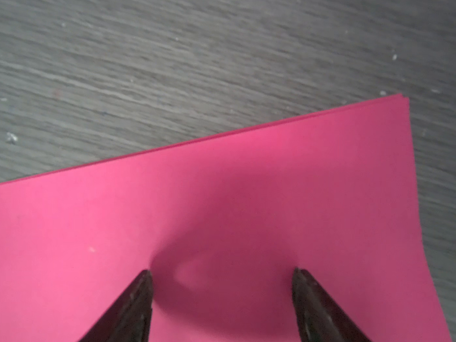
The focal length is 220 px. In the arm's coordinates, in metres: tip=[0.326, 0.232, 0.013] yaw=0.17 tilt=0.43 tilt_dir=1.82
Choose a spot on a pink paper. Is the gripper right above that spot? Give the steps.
Pink paper: pixel (224, 209)
Where the gripper would land: (230, 280)
Offset right in the picture ≈ -0.003 m
Offset up in the picture ≈ 0.030 m
Picture right, in the arm's axes = (cos(yaw), sin(yaw)) = (cos(0.17), sin(0.17)) = (0.986, 0.169)
Picture up, in the arm's axes = (-sin(yaw), cos(yaw)) = (-0.169, 0.986)
Move = offset right · picture right + offset up · picture up = -0.003 · (0.986, 0.169) + 0.030 · (-0.169, 0.986) = (-0.008, 0.029) m
New position = tip + move = (0.326, 0.232) + (-0.008, 0.029) = (0.318, 0.261) m
Distance to move = √((-0.008)² + 0.029²) = 0.030 m
Lined up (within 0.02 m)? 0.030 ≥ 0.02, so no
